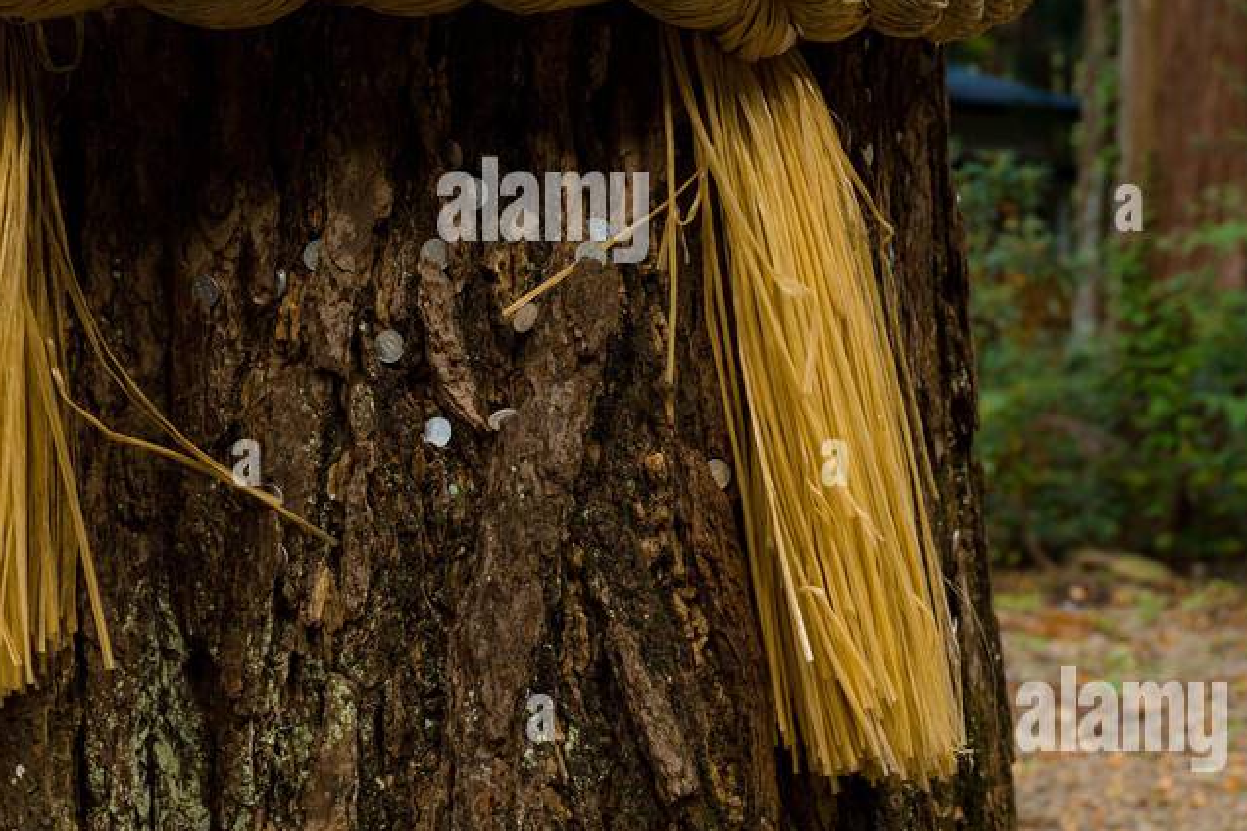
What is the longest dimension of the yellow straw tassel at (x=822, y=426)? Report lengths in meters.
roughly 0.46 m

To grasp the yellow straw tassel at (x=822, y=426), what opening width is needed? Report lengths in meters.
roughly 0.12 m

